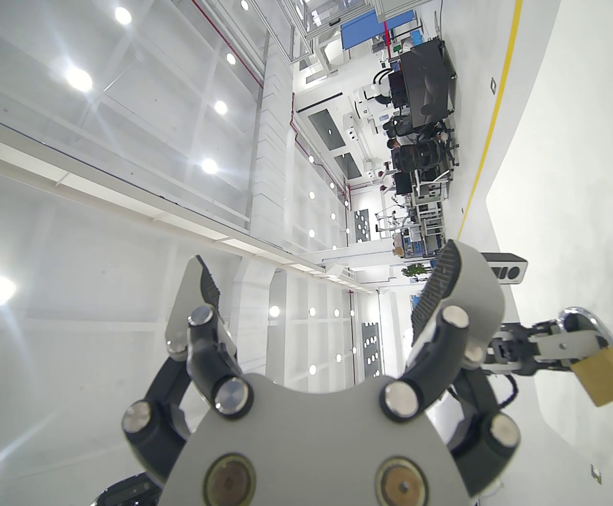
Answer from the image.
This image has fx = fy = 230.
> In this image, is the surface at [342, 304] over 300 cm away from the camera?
Yes
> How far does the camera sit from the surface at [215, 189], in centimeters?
446.5 cm
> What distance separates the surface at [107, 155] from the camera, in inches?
120.5 in
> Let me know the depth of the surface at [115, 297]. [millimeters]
2802 mm
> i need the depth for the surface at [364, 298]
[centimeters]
711.0 cm
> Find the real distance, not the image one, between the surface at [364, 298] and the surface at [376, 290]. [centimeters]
46.1 cm
